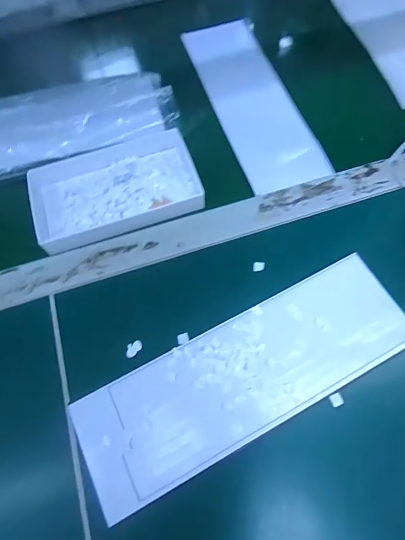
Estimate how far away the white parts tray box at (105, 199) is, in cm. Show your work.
Endpoints: (32, 215), (194, 165)
Real size ≈ 18.9 cm
Size in pixels = √((194 - 32)² + (215 - 165)²) = 170 px
Focal length ≈ 340 px
Depth = focal length × real size / size in pixels = 340 × 18.9 / 170 = 37.8 cm
